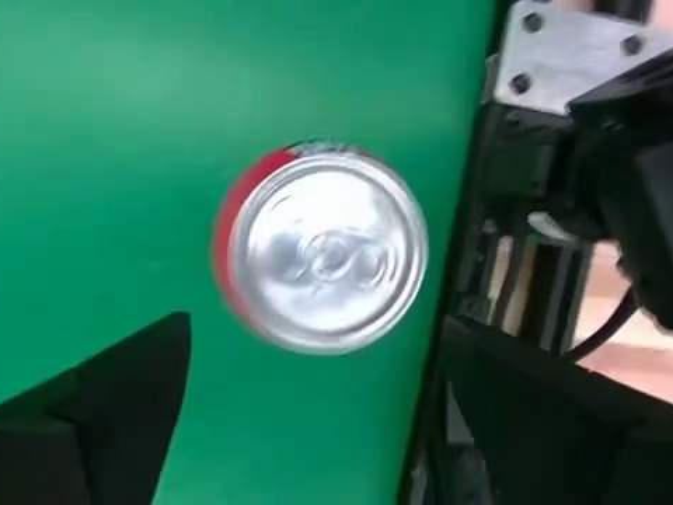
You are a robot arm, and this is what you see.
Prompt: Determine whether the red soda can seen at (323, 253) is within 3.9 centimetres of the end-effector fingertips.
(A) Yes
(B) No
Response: (A)

